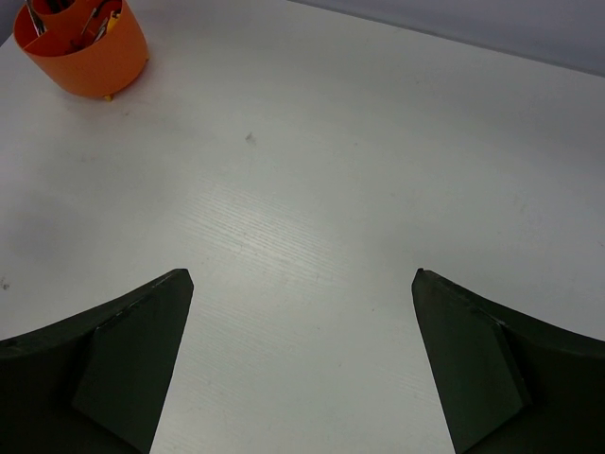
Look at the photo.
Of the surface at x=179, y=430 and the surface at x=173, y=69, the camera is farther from the surface at x=173, y=69.
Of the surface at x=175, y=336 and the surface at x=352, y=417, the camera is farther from the surface at x=352, y=417.
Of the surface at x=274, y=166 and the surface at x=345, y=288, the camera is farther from the surface at x=274, y=166.
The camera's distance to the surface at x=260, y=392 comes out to thirty-eight centimetres.
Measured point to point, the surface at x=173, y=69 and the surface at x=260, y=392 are forty-seven centimetres apart.
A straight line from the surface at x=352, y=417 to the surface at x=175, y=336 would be thirty centimetres long.
